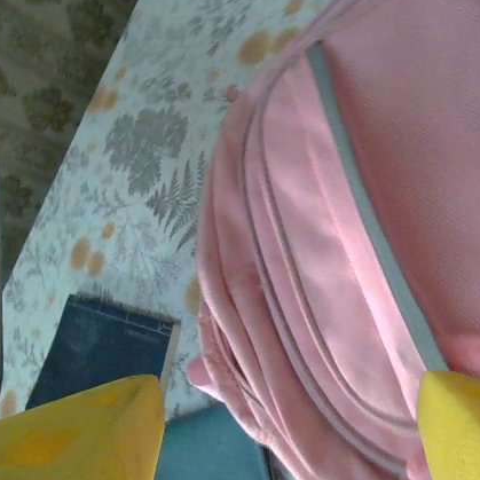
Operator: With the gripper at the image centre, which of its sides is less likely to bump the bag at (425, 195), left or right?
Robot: left
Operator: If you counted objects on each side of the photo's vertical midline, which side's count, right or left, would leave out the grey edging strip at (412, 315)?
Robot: left
